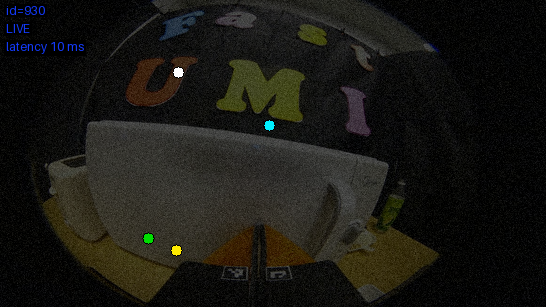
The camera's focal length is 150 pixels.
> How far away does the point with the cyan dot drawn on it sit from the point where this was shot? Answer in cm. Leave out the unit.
56.2
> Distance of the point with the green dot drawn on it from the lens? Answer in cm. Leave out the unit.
9.5
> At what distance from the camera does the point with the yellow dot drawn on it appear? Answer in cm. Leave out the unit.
10.4
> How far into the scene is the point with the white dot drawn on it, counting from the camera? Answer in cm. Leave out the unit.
43.9
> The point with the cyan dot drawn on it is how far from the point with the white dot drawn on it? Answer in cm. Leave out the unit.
46.2
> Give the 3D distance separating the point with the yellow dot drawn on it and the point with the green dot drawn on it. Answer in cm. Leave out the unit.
3.6
